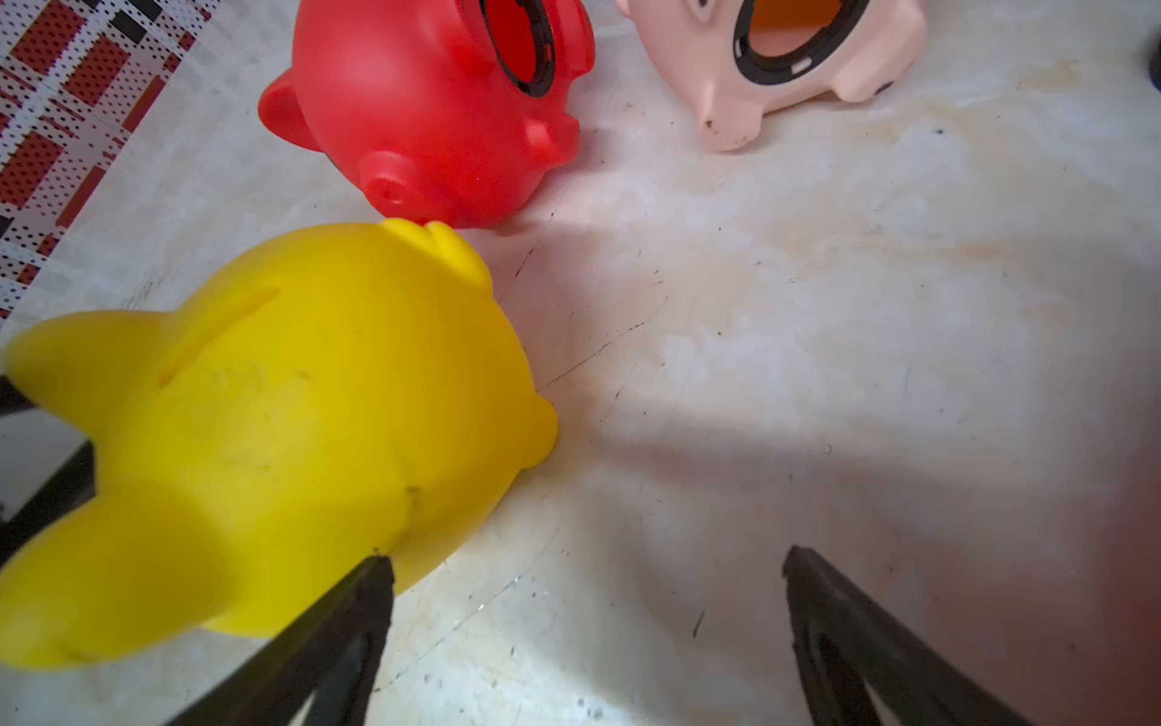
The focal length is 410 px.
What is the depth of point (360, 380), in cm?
9.5
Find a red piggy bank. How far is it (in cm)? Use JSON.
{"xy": [425, 89], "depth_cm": 13.8}
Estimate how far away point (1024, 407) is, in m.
0.122
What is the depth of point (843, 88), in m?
0.154
